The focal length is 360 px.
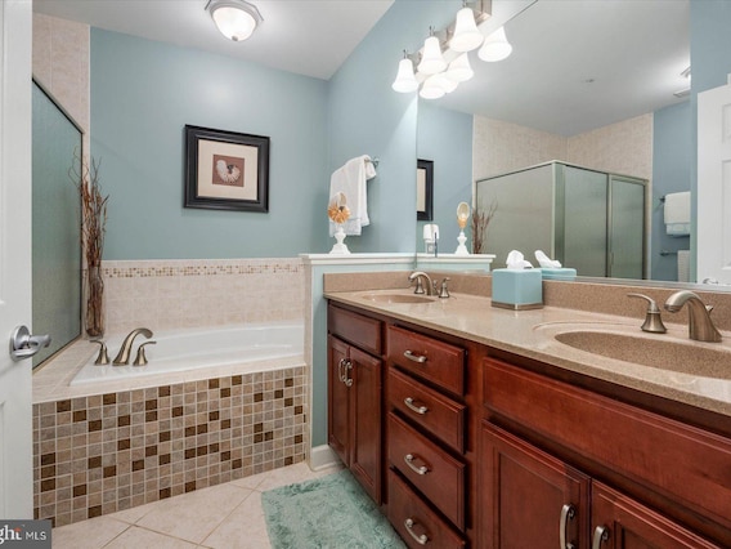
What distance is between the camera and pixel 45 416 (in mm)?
1410

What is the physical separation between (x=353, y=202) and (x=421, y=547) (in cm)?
201

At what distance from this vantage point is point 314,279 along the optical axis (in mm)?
1812

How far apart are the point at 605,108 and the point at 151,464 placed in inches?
87.6

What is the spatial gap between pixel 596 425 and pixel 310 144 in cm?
308

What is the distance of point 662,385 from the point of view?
528mm

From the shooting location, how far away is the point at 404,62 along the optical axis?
2.03 m

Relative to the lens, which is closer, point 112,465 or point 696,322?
point 696,322

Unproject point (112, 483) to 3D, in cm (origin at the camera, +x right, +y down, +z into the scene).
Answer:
(-103, 85, 152)

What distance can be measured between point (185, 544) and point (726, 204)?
2.02m

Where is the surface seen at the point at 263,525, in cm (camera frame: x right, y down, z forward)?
(-40, 98, 144)

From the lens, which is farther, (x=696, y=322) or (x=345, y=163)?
(x=345, y=163)

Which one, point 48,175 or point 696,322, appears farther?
point 48,175

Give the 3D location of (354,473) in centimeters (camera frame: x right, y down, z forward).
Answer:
(-4, 85, 155)

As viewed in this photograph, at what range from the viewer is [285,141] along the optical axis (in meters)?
3.11

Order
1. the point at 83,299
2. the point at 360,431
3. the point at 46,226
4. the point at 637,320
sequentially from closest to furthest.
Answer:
the point at 637,320 → the point at 360,431 → the point at 46,226 → the point at 83,299

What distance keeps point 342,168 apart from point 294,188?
0.62 metres

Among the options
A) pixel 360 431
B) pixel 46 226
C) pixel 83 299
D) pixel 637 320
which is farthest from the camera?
pixel 83 299

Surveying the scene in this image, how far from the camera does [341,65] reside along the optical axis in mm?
2976

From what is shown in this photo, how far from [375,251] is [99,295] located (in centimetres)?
187

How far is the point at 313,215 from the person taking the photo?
325 centimetres

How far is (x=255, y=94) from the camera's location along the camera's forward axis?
297 centimetres

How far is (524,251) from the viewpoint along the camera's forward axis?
148 centimetres
